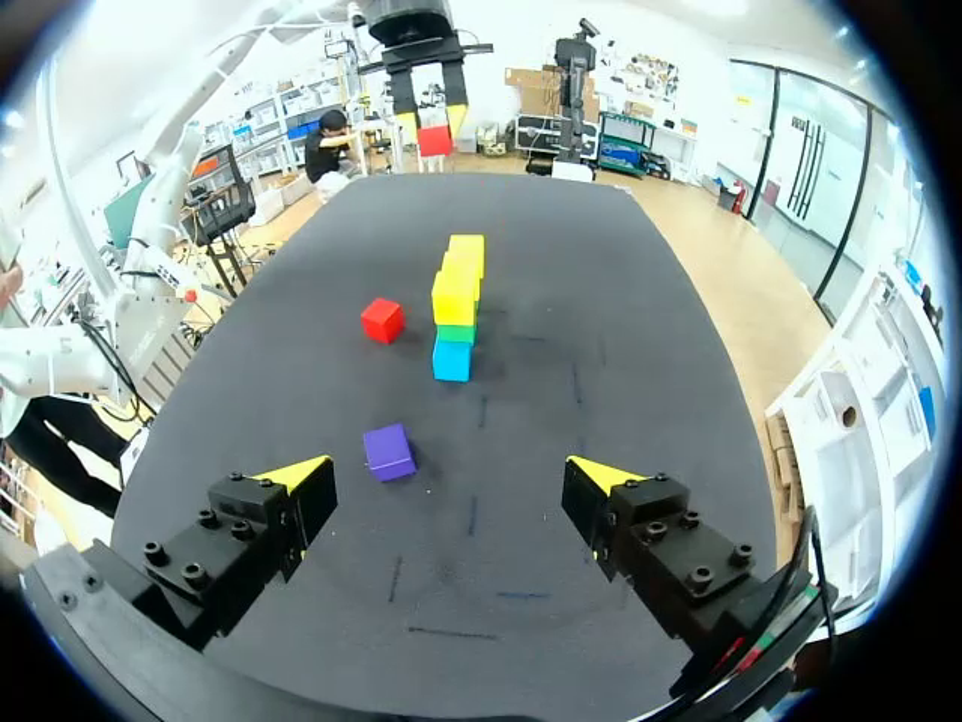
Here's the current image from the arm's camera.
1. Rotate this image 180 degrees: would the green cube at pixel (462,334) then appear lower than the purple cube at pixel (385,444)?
yes
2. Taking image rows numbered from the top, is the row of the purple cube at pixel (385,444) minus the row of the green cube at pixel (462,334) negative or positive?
positive
